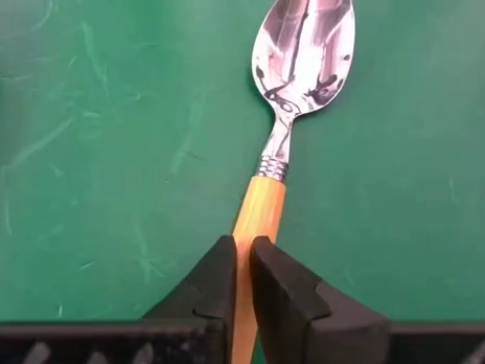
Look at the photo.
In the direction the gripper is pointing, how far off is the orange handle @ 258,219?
0.6cm
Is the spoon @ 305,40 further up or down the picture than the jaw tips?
Up
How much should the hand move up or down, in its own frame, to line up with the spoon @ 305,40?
6.6cm up
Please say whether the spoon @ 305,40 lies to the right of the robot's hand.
Yes
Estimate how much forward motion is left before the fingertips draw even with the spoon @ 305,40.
4.9cm
